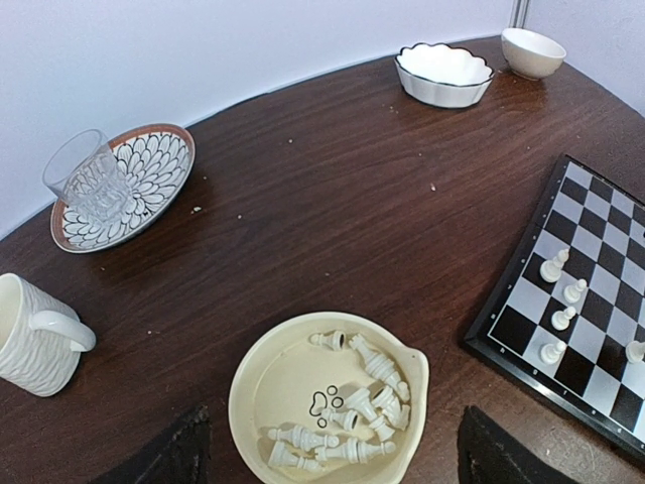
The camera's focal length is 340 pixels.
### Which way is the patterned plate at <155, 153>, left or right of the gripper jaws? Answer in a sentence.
To grasp the patterned plate at <155, 153>, the jaws have to slide left.

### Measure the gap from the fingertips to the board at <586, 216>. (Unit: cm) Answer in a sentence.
The distance separating the board at <586, 216> from the fingertips is 33.5 cm.

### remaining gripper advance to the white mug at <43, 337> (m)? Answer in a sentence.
Depth-wise, along the approach, the white mug at <43, 337> lies in front of the fingers by 0.098 m.

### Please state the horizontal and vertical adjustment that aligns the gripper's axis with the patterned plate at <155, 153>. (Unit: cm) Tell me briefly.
Go 23.6 cm to the left and 4.2 cm up.

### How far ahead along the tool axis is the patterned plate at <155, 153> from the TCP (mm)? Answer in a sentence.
Along where the gripper points, the separation between its tips and the patterned plate at <155, 153> is 346 mm.

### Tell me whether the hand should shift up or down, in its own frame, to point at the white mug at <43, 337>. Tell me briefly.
Move down.

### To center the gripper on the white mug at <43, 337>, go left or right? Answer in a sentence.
The white mug at <43, 337> is positioned to the gripper's left.

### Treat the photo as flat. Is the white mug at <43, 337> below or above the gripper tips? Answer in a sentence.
The white mug at <43, 337> appears above the gripper tips in the photo.

